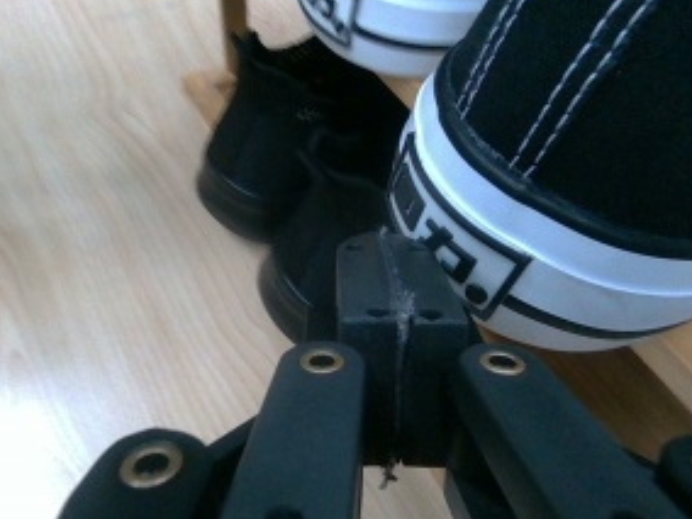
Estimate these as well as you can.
> am i right that the point at [159, 118] is further from camera than the point at [656, 354]
Yes or no?
Yes
> The point at [69, 144] and the point at [208, 320]: which is further from the camera?
The point at [69, 144]
> What's the spatial distance between the point at [656, 354] and the point at [230, 261]?
About 259 mm
> Give me the depth of the point at [354, 283].
About 94 mm
